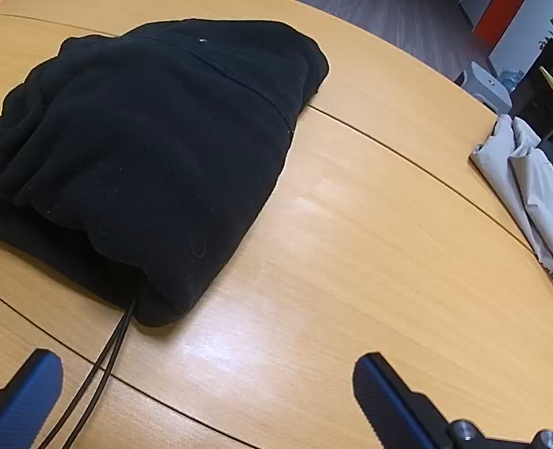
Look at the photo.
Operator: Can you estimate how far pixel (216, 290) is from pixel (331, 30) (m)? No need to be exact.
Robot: The distance is about 0.56m.
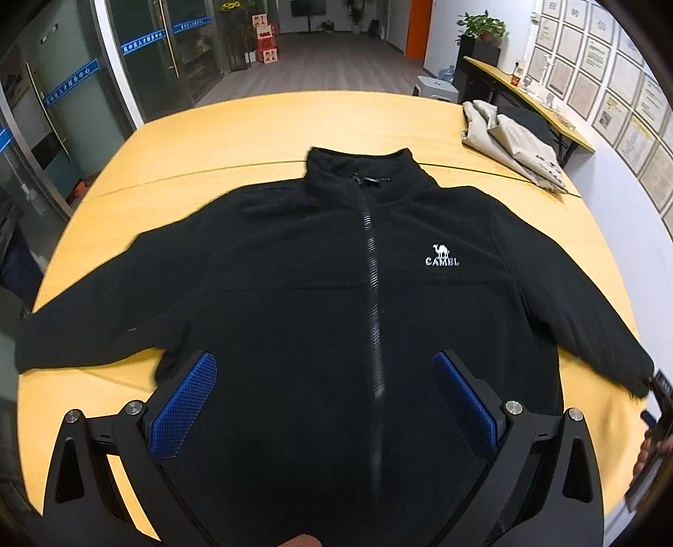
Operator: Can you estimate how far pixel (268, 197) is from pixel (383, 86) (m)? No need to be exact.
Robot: The distance is about 2.86m.
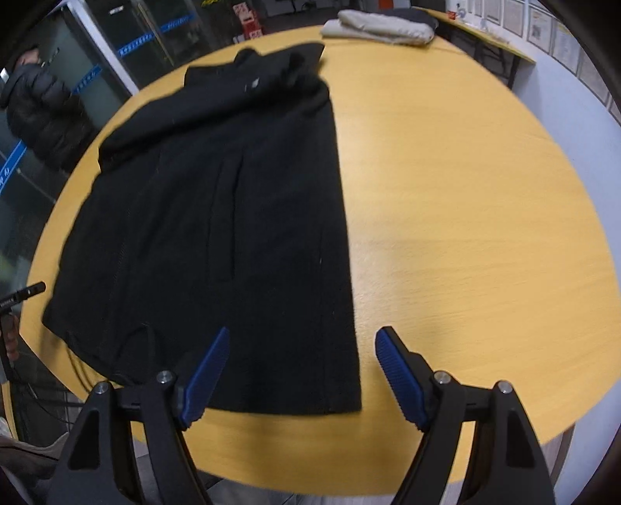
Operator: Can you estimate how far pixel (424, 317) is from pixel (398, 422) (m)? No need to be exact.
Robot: The distance is about 0.08m.
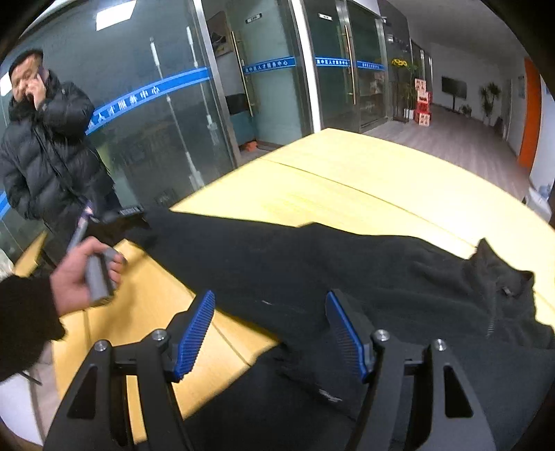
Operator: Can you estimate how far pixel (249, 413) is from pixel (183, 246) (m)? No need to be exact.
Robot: The distance is about 0.29m.
